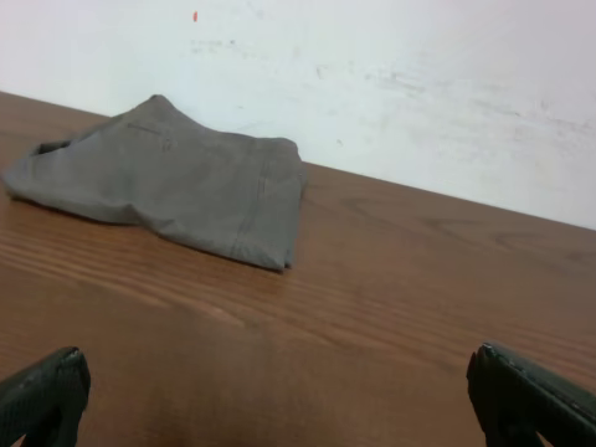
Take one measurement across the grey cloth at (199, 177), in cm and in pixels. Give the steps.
Physical size ≈ 25.5 cm
Edges: (65, 140), (298, 206)
Apparent size = √((298 - 65)² + (206 - 140)²) = 242 px
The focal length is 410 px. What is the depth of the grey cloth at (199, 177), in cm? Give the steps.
Distance from the camera = focal length × physical size / apparent size = 410 × 25.5 / 242 = 43.2 cm
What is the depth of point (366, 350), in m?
0.324
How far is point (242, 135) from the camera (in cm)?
57.5
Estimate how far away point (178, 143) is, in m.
0.488
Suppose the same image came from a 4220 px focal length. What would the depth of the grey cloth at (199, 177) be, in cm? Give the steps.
Distance from the camera = focal length × physical size / apparent size = 4220 × 25.5 / 242 = 444.7 cm
